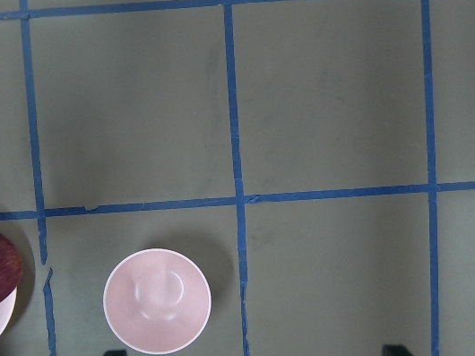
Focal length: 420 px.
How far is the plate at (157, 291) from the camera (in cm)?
47.4
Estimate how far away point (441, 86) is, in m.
0.500
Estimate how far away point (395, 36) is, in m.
0.496
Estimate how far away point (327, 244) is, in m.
0.512
